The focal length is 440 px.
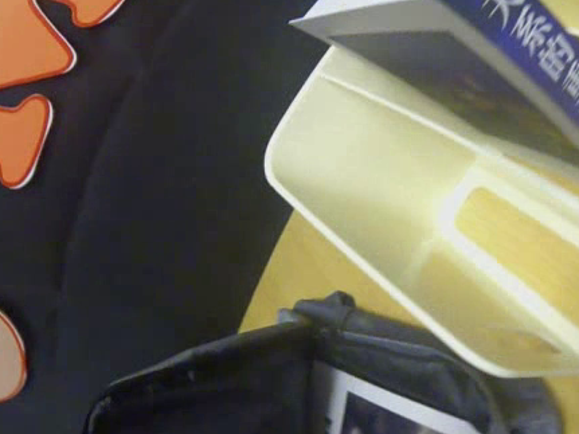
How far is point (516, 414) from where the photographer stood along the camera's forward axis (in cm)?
21.8

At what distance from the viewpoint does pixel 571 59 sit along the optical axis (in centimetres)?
12.2

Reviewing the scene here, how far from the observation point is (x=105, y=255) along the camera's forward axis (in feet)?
1.932

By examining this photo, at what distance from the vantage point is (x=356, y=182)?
336 millimetres

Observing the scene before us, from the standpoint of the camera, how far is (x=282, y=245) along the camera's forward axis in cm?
69.3

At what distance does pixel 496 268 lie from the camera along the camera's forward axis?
310mm

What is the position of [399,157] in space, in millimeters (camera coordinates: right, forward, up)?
(87, 340, 55)

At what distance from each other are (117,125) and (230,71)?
16.1cm

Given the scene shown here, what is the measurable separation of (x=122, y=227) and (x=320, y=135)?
393 mm

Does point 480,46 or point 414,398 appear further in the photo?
point 414,398

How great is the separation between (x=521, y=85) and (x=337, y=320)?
356 mm

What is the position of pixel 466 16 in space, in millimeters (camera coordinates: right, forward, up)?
(45, 110, 71)

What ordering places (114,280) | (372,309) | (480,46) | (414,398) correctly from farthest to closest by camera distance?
(114,280) → (372,309) → (414,398) → (480,46)

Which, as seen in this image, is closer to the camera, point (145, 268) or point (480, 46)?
point (480, 46)

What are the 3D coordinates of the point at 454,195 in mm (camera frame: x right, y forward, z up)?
(147, 367, 24)

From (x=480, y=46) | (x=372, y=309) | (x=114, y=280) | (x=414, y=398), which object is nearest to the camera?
(x=480, y=46)

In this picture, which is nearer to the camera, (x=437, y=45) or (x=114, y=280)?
(x=437, y=45)

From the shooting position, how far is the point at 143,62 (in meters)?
0.483

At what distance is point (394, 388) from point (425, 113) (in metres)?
0.260

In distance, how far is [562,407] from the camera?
21.8cm

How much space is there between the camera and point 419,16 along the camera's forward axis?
0.127 m

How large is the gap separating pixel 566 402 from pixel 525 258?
0.424ft

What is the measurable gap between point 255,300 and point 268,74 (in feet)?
1.347
